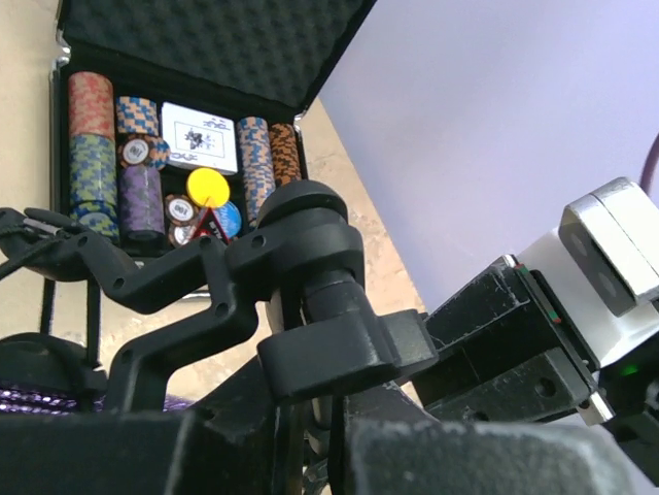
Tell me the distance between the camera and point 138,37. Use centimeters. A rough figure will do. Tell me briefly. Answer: 47 cm from the camera.
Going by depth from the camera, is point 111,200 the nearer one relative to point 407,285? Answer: yes
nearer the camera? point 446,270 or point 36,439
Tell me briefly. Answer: Should be point 36,439.
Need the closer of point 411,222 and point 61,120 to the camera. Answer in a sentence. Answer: I'd say point 61,120.
